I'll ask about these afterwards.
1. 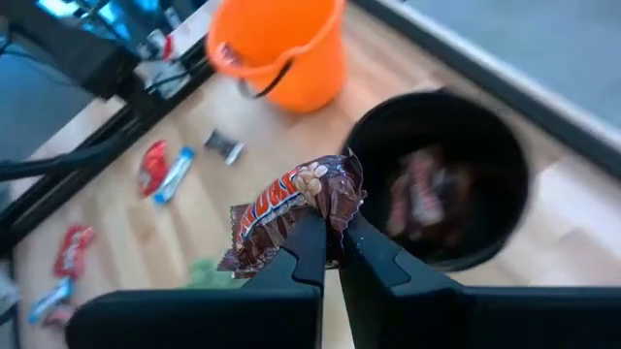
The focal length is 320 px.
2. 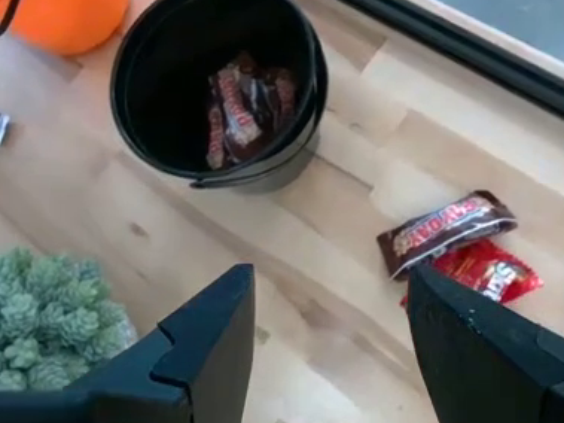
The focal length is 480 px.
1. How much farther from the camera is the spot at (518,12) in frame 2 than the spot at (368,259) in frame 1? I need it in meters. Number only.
1.168
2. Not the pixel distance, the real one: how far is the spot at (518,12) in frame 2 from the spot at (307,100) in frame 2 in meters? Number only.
1.205
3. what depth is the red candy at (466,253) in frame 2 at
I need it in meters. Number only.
0.356
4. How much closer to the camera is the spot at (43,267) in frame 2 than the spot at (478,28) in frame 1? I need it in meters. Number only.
0.991
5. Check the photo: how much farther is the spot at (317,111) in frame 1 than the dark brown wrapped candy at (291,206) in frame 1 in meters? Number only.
0.332
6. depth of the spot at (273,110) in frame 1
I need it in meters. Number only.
0.471
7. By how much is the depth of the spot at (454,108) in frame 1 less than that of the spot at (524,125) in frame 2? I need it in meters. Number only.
0.103
